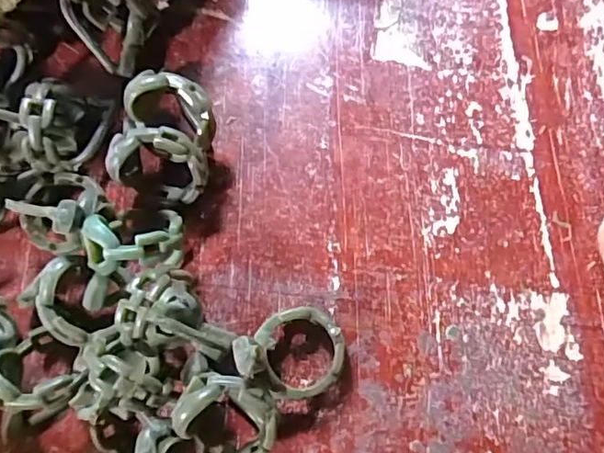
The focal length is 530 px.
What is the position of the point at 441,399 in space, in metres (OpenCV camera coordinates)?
(0.039, 0.048, 0.144)

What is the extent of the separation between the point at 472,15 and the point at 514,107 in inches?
1.36

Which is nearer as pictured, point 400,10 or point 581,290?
point 581,290

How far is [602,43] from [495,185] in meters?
0.060

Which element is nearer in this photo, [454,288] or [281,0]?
[454,288]

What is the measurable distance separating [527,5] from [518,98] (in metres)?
0.034

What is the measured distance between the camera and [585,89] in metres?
0.159

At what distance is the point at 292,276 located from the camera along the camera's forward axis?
0.514ft

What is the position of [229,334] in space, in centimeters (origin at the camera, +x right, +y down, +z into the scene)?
(-2.0, 3.1, 15.0)

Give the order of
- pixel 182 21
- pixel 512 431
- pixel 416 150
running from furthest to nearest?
pixel 182 21 > pixel 416 150 > pixel 512 431

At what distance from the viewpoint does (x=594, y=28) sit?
0.536 feet

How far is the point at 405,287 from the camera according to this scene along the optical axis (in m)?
0.152

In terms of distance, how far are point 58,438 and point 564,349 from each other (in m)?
0.144

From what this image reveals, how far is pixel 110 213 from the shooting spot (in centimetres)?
16.0

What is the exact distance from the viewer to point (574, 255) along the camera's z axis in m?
0.148

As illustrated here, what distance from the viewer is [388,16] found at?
0.564ft

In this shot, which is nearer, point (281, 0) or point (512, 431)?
point (512, 431)

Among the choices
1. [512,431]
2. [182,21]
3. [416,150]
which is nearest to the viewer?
[512,431]

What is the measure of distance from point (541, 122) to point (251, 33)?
9.8 cm

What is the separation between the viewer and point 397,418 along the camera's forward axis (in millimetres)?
145

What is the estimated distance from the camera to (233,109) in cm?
17.1

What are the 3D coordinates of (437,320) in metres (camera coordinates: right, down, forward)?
(0.039, 0.027, 0.149)

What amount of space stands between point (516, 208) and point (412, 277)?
38 millimetres
